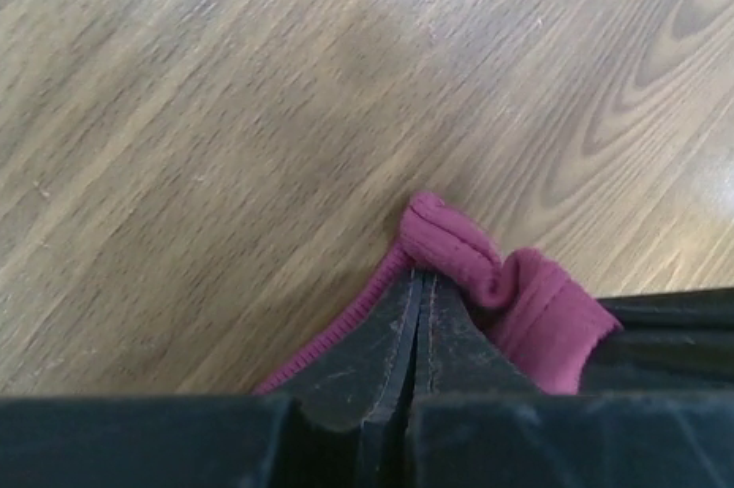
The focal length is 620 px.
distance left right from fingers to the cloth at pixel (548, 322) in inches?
Maybe 1.0 inches to the right.

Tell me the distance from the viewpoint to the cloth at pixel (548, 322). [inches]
The depth is 4.6 inches.

